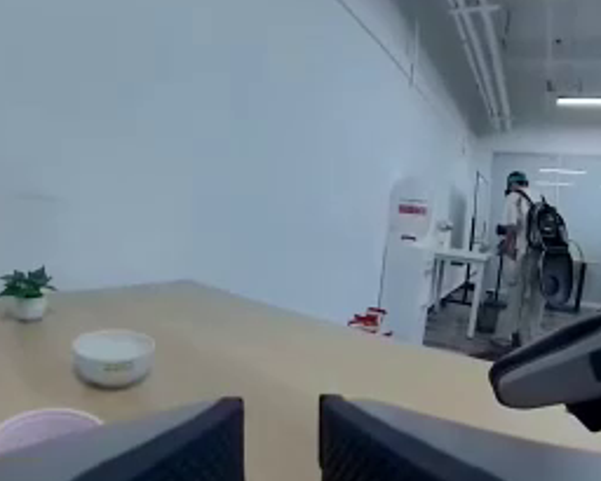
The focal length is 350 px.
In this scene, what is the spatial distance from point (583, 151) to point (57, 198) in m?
5.70

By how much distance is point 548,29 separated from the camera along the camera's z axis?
344.1 cm

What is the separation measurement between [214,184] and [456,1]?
8.543 ft

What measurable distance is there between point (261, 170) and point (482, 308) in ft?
10.34

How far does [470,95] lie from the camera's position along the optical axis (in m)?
4.39

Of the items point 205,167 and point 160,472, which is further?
point 205,167

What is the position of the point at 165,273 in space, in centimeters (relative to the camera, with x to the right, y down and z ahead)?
(-39.7, 9.9, 99.8)

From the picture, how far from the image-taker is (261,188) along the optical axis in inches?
52.26

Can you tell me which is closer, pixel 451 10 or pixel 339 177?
pixel 339 177

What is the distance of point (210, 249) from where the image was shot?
3.732 feet

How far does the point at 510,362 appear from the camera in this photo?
0.23 m

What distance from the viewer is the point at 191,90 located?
1002mm

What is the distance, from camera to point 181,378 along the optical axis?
1.419 ft

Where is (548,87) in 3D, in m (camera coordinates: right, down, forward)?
(3.559, -2.135, 4.281)

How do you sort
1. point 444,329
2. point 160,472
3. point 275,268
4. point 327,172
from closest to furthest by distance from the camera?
point 160,472 → point 275,268 → point 327,172 → point 444,329

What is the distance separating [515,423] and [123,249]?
91.3 cm

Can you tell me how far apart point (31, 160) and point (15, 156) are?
3.9 cm

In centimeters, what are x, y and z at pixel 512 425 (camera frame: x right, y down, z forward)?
(26.4, 22.9, 38.0)

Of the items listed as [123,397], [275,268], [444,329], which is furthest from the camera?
[444,329]

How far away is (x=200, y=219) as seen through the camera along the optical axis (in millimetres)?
1090

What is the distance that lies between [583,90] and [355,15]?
434.7 centimetres

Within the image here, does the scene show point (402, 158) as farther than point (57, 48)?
Yes

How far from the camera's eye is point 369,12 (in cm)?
197.6
